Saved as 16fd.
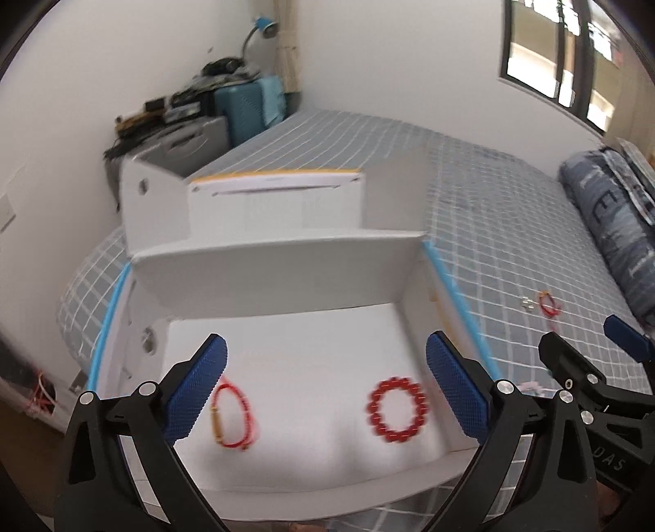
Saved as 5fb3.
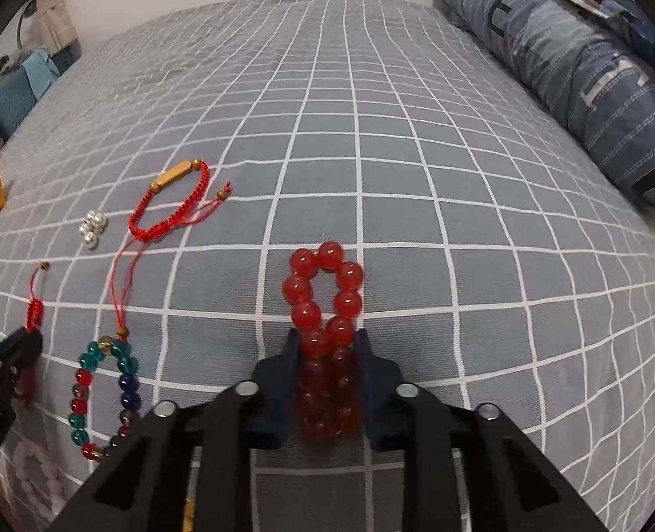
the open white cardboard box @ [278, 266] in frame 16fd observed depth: 26 centimeters
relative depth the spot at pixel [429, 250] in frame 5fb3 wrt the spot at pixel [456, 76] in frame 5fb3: -18 centimeters
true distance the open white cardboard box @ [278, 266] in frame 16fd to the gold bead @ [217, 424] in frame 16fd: 19 centimeters
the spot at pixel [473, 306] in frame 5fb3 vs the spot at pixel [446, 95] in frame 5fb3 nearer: the spot at pixel [473, 306] in frame 5fb3
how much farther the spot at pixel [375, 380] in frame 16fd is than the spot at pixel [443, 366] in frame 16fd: 18 centimeters
